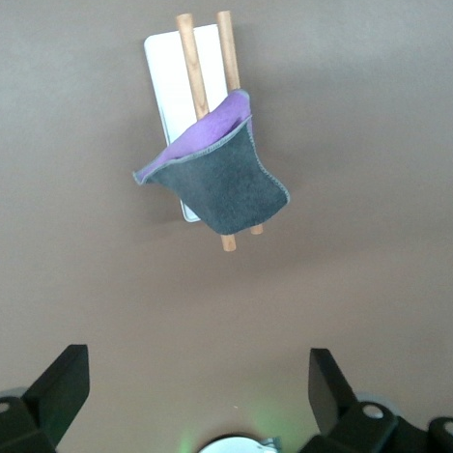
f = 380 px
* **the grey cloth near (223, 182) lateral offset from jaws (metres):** right: 0.010
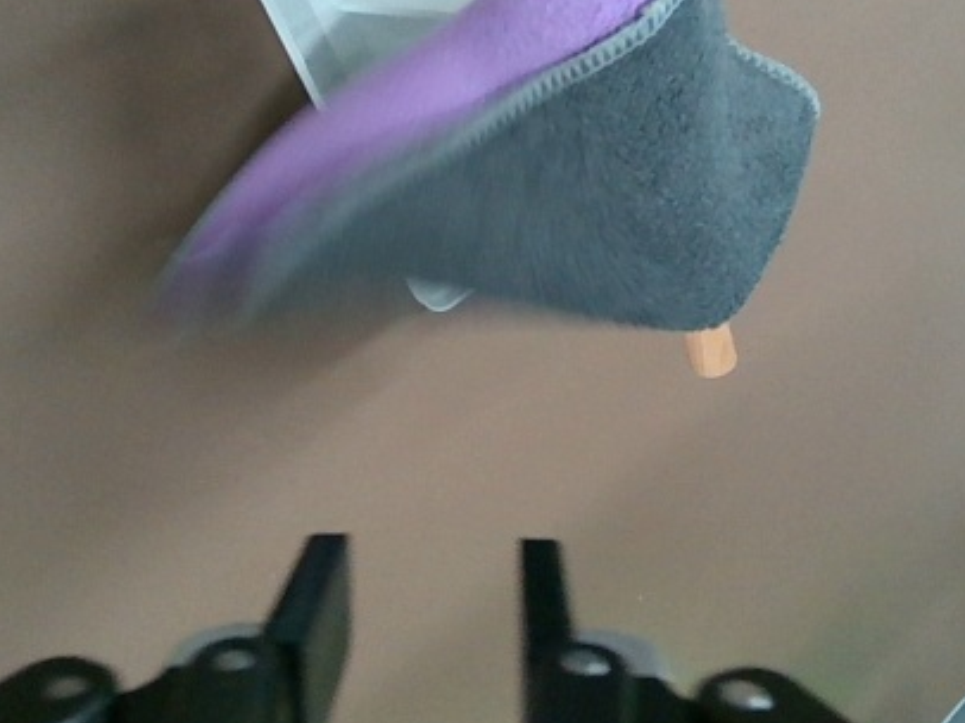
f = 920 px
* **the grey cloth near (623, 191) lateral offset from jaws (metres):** right: 0.044
